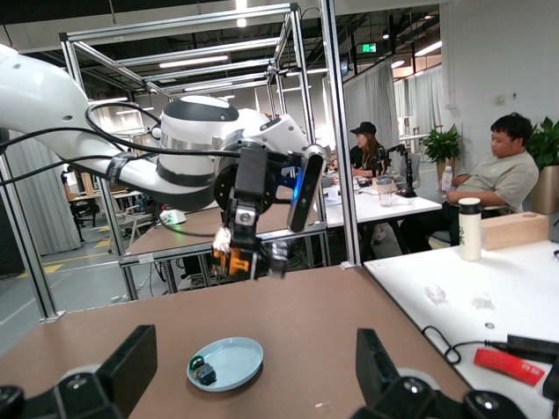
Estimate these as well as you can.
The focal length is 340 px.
Q: distance between the light blue plate at (225, 363) and the spot at pixel (420, 342)?
469 millimetres
What is the true 3D distance from the spot at pixel (187, 360) to the green knob at (203, 372)?
120 millimetres
Which would the camera see as farther away: the spot at pixel (444, 276) or the green knob at (203, 372)?
the spot at pixel (444, 276)
is the light blue plate at (225, 363) further away than 400 millimetres from cam
(yes/no)
yes
From the camera's point of view, which is nearer: the spot at pixel (18, 349) or the spot at pixel (412, 327)?
the spot at pixel (412, 327)
between the spot at pixel (295, 316) and the spot at pixel (187, 360) which is further from camera
the spot at pixel (295, 316)
